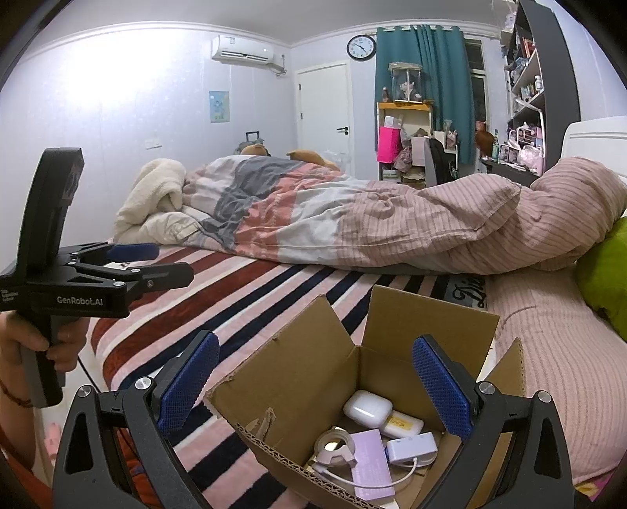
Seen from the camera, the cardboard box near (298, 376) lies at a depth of 0.186 meters.
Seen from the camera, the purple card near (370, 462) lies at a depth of 0.177 meters.
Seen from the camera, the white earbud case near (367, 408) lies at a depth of 0.234 meters.
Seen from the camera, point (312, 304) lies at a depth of 0.218 meters.
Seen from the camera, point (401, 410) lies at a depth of 0.238 meters.
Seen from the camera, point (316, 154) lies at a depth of 0.844 meters.
